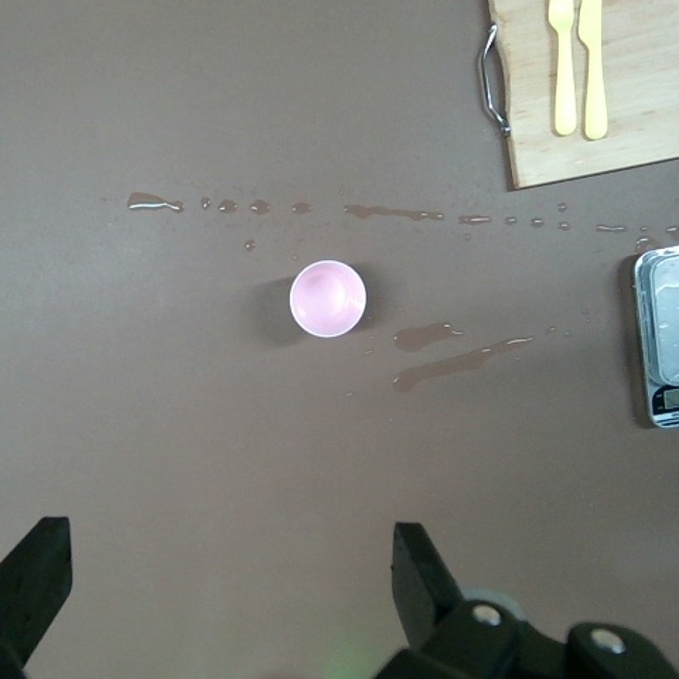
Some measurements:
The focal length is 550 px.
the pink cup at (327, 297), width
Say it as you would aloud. Three inches.
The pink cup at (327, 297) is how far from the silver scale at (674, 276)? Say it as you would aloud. Fifteen inches.
